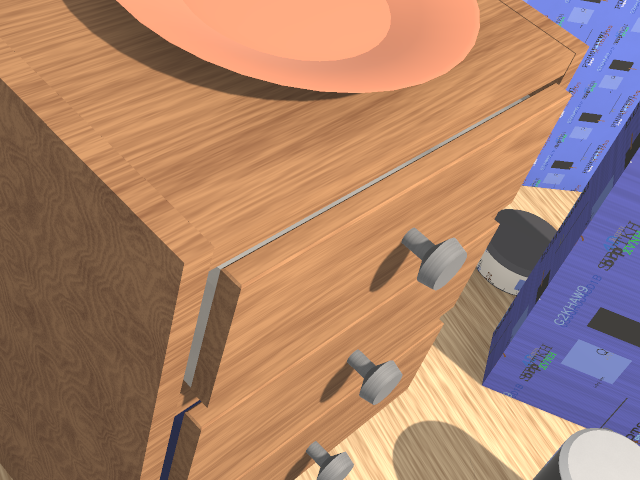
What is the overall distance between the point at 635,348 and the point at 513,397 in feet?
0.379

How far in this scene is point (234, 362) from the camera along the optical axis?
0.386 metres

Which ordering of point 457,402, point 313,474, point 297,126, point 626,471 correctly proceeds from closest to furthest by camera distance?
1. point 297,126
2. point 626,471
3. point 313,474
4. point 457,402

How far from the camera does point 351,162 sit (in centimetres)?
37.9

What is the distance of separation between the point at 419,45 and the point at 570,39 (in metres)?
0.111

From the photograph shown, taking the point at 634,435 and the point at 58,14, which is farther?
the point at 634,435

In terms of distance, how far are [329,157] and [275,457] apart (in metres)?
0.236

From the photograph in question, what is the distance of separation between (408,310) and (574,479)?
0.498 feet

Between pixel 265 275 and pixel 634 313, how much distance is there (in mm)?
380

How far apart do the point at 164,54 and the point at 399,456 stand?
38.8cm

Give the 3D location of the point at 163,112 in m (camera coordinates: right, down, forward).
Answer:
(-0.065, -0.053, 0.372)

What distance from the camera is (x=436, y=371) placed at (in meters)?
0.734

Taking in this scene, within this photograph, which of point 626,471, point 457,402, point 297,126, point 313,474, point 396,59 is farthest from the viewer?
point 457,402

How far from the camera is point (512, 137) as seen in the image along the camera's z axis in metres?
0.462

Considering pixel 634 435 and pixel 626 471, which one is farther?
pixel 634 435

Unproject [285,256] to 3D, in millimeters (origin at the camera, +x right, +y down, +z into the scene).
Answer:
(-14, 7, 356)

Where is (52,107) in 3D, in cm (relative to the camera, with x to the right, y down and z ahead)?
(-10.6, -5.3, 35.7)

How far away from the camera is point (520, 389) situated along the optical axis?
724 millimetres

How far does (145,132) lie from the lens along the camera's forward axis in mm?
361

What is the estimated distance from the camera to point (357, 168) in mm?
378

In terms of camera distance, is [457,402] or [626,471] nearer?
[626,471]

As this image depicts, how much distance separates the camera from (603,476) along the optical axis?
1.861 ft

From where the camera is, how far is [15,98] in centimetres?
35.9
